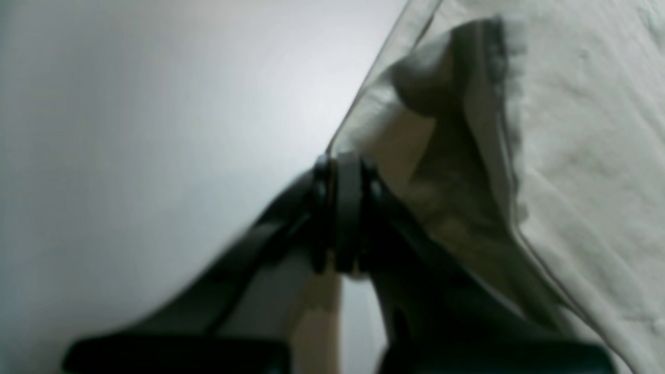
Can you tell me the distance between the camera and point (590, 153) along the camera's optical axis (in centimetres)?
17.1

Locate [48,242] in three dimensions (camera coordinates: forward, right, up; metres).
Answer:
(0.094, -0.099, -0.018)

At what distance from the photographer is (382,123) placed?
128mm

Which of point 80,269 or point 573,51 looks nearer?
point 80,269

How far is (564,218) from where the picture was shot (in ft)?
0.512

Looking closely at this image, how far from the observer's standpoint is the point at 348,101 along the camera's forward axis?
12.7 cm

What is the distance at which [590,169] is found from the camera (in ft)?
0.559

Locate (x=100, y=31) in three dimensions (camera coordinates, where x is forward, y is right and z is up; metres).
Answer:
(0.103, -0.088, 0.059)

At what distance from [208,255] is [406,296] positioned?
0.076m

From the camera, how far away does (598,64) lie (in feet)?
0.589

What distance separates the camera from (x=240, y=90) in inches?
4.54

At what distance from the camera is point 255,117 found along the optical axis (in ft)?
0.381

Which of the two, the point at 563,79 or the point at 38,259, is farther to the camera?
the point at 563,79

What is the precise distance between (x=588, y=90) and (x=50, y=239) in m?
0.280

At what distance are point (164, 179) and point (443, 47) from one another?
5.21 inches

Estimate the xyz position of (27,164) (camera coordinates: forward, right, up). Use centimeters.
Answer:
(9.4, -10.6, 0.9)

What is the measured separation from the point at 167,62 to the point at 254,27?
3.8 centimetres

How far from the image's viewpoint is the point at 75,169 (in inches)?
3.85

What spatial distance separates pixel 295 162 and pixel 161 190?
0.051 m

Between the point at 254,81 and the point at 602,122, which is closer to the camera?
the point at 254,81
